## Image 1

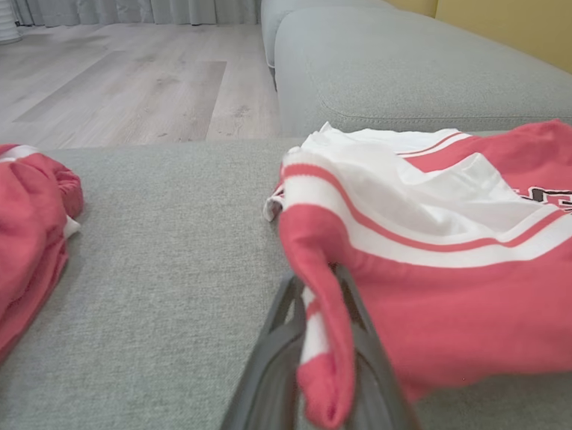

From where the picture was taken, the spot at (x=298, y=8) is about 1460 mm away.
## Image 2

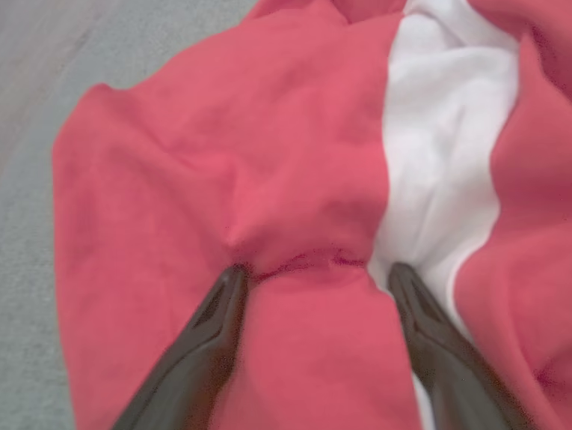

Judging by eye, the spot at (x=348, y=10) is 135 mm from the camera.
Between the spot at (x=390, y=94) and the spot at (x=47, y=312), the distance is 139 mm.
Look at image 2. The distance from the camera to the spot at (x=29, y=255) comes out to 152 mm.
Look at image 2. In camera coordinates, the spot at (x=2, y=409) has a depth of 121 mm.
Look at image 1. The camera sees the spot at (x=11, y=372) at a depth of 145 mm.
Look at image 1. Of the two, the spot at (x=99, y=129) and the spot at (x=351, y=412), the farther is the spot at (x=99, y=129).
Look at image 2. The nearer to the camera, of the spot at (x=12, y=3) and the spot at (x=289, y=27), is the spot at (x=289, y=27).
